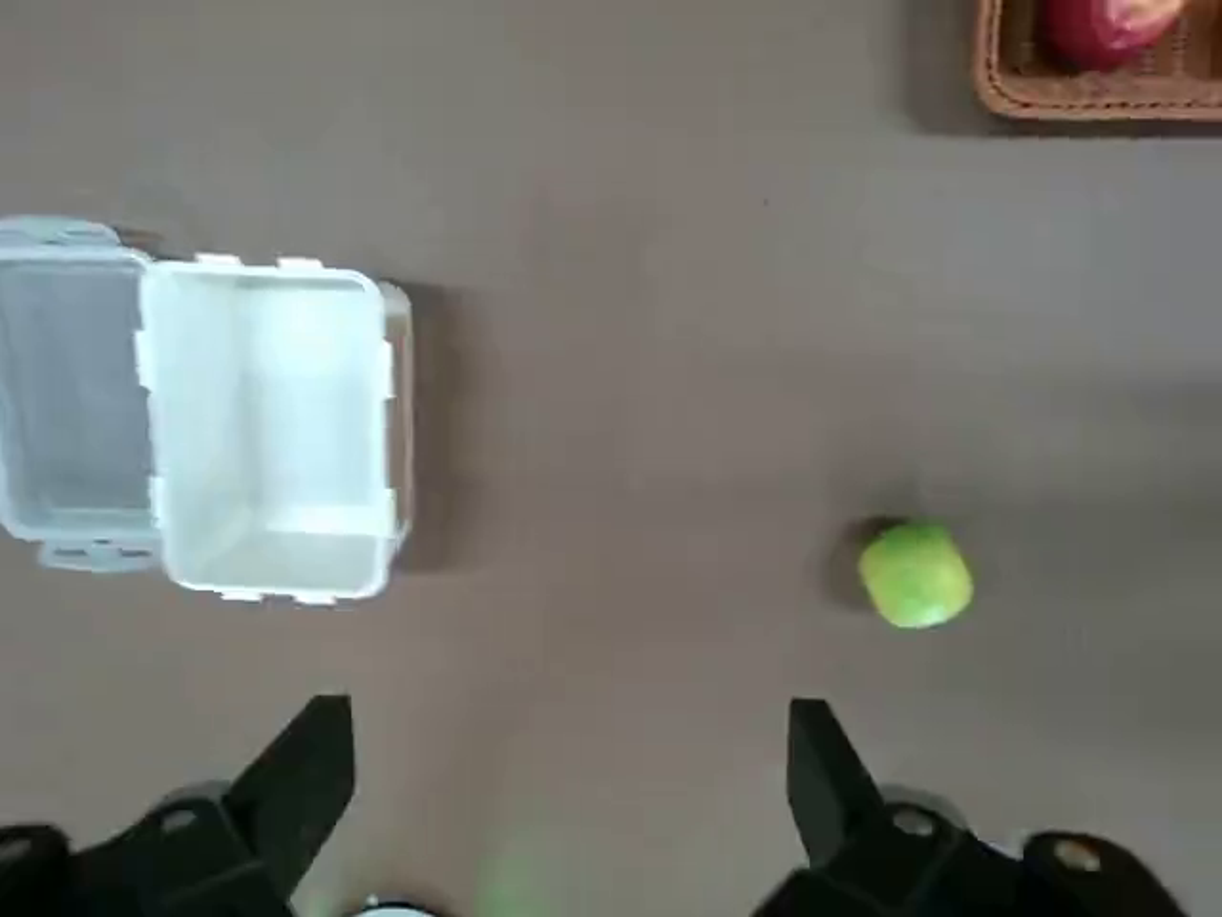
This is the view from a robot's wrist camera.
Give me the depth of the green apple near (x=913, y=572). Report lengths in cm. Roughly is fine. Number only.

55

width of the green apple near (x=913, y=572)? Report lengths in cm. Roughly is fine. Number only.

7

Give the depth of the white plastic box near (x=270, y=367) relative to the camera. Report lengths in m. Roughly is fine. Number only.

0.57

